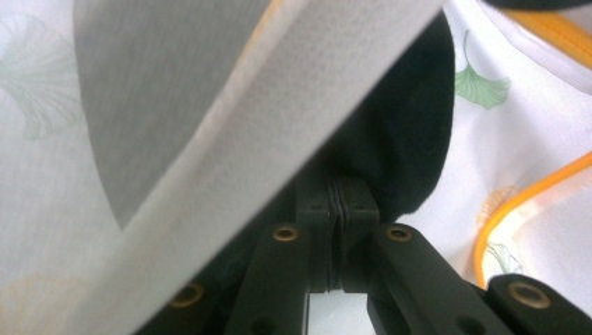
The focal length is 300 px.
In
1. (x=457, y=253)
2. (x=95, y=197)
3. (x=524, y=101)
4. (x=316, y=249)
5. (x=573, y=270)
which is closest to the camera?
(x=316, y=249)

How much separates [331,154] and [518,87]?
0.200 meters

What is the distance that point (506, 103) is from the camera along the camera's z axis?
0.211 metres

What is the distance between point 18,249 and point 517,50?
0.320 meters

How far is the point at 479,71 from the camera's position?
8.26 inches

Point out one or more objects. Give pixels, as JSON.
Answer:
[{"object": "black cloth", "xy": [412, 140]}]

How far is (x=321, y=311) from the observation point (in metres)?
0.130

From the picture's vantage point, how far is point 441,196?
0.170m

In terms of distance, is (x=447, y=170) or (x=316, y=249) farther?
(x=447, y=170)

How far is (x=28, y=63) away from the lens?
117 mm

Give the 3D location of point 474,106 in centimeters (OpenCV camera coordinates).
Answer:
(11.9, -4.0, 19.9)

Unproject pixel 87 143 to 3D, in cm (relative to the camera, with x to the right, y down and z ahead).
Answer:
(-6.7, -0.8, 9.8)

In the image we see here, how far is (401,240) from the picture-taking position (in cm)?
7.1

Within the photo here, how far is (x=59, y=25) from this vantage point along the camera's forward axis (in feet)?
0.393

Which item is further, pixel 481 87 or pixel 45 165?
pixel 481 87

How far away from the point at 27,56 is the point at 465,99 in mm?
232

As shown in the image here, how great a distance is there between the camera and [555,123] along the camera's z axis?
0.735 ft

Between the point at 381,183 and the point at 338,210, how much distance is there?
0.074 ft
